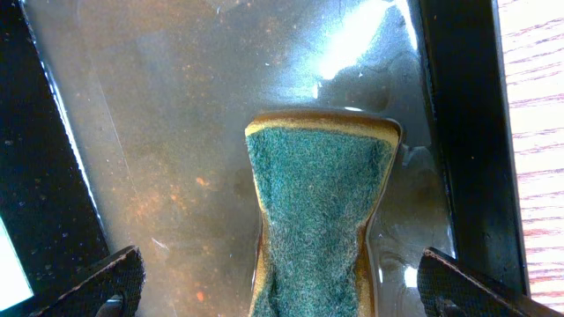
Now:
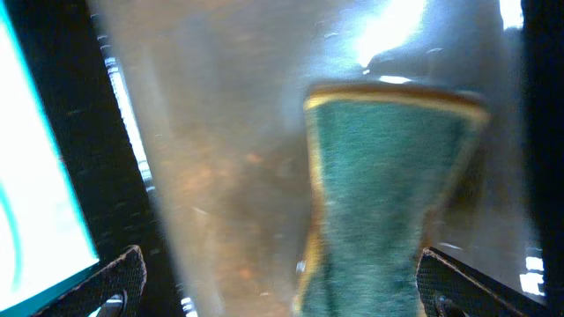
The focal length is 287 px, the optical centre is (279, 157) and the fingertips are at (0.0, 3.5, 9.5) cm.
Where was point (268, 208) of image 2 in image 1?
[218, 229]
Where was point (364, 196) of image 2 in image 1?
[299, 216]
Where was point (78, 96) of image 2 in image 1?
[21, 123]
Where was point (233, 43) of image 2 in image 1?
[177, 71]
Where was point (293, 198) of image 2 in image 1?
[241, 218]
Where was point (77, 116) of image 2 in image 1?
[19, 144]
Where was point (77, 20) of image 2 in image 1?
[15, 48]
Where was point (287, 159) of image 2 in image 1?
[233, 182]
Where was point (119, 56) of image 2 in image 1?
[62, 83]
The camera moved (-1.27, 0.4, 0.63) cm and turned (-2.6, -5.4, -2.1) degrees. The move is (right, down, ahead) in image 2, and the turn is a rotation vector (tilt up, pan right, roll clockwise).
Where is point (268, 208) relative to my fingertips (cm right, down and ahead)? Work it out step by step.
Same point in image 1: (218, 229)
Lens distortion: small
Without the rotation = (218, 229) rotated by (2.6, 5.4, 2.1) degrees = (244, 213)
Disparity in x = 244 − 268 = -24 px
Pixels from centre = 244 − 279 = -35 px
Depth = (focal length × move right − pixels from centre × move ahead) ÷ disparity = (287 × (-1.27) − (-35) × 0.63) ÷ (-24) = (-364.49 − (-22.05)) ÷ (-24) = -342.44 ÷ (-24) = 14.3 cm
Right of the camera = (x − centre x) × depth ÷ focal length = (268 − 279) × 14.3 ÷ 287 = -0.5 cm
Down from the camera = (y − centre y) × depth ÷ focal length = (208 − 157) × 14.3 ÷ 287 = 2.5 cm
From the fingertips = (right, down, depth) − fingertips = (-0.5, 2.5, 14.3) − (0.0, 3.5, 9.5) = (-0.5, -1.0, 4.8) cm
Would the fingertips close on that exact spot? no
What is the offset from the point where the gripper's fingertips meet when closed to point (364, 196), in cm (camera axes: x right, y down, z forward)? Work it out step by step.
Same point in image 1: (299, 216)
Lens distortion: small
Without the rotation = (299, 216) rotated by (2.6, 5.4, 2.1) degrees = (324, 204)
Disparity in x = 324 − 364 = -40 px
Pixels from centre = 324 − 279 = 45 px
Depth = (focal length × move right − pixels from centre × move ahead) ÷ disparity = (287 × (-1.27) − 45 × 0.63) ÷ (-40) = (-364.49 − 28.35) ÷ (-40) = -392.84 ÷ (-40) = 9.8 cm
Right of the camera = (x − centre x) × depth ÷ focal length = (364 − 279) × 9.8 ÷ 287 = 2.9 cm
Down from the camera = (y − centre y) × depth ÷ focal length = (196 − 157) × 9.8 ÷ 287 = 1.3 cm
From the fingertips = (right, down, depth) − fingertips = (2.9, 1.3, 9.8) − (0.0, 3.5, 9.5) = (2.9, -2.2, 0.3) cm
Would the fingertips close on that exact spot? no
